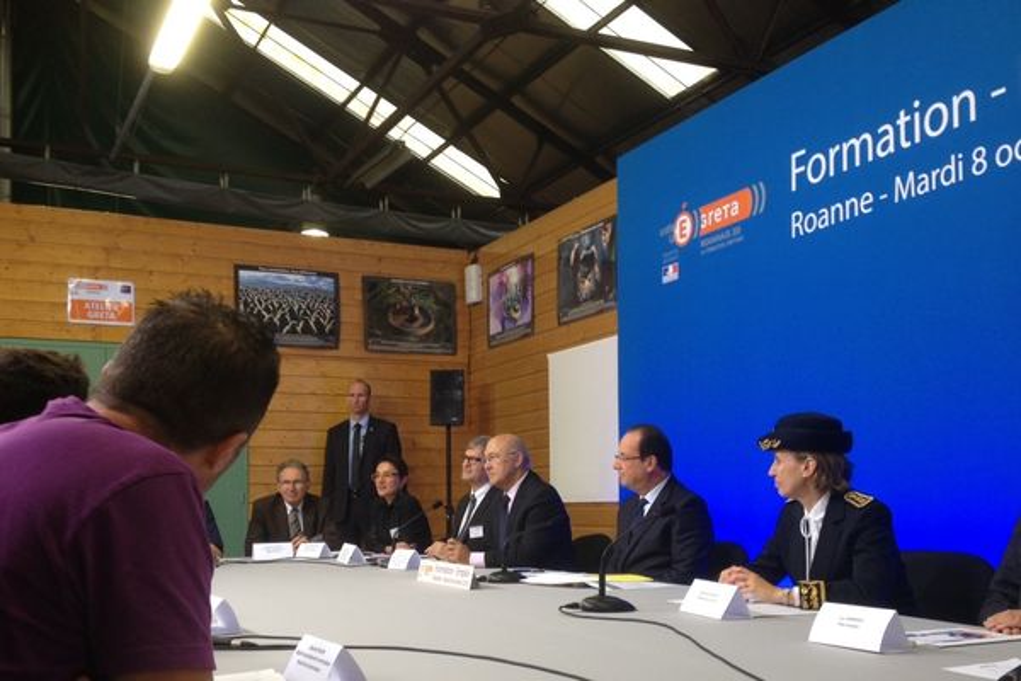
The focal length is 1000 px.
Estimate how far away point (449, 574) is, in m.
3.014
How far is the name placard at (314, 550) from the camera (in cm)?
450.0
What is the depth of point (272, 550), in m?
4.582
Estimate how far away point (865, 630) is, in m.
1.747
